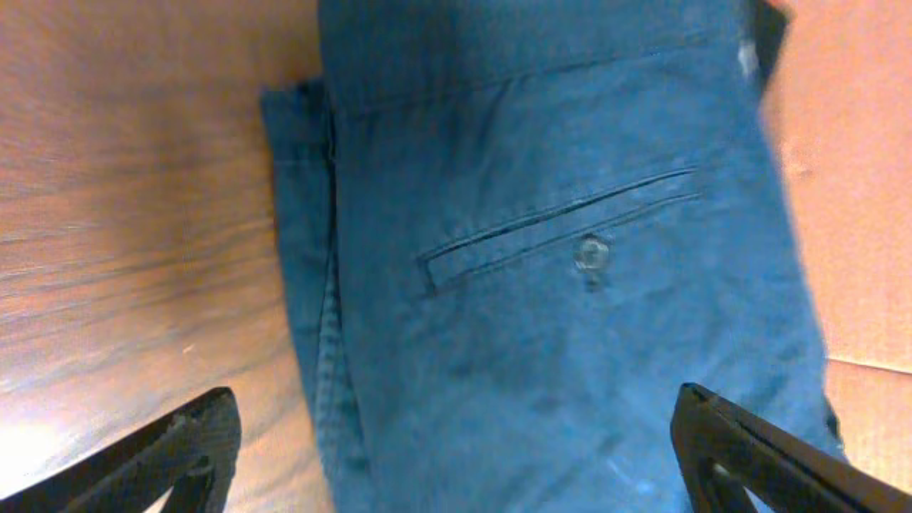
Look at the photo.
[request] What's the along-axis gap between the gripper tips and the navy cloth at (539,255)? A rough figure will do.
[reply] about 4 inches
[request] Is the back pocket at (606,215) less than 4 inches away from the gripper tips or not? Answer yes or no.
[reply] no
[request] Am I to the right of the navy cloth, meaning I should slide left? Answer yes or no.
[reply] no
